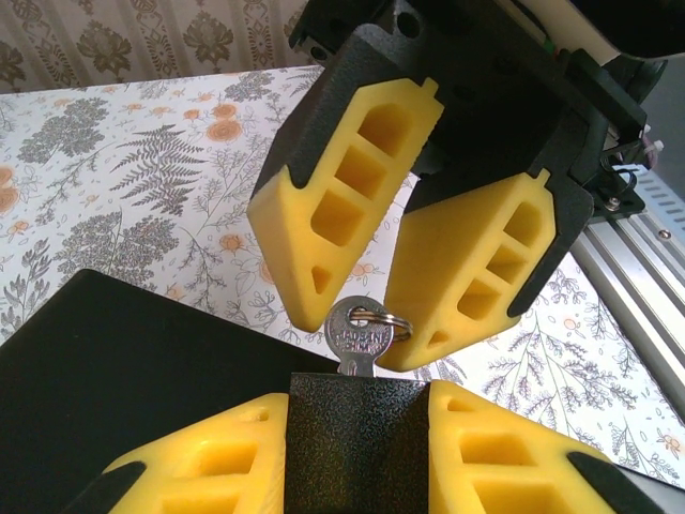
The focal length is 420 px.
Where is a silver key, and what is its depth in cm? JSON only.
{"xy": [358, 345], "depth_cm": 9.8}
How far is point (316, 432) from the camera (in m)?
0.084
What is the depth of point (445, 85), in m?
0.114
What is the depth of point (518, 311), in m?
0.115
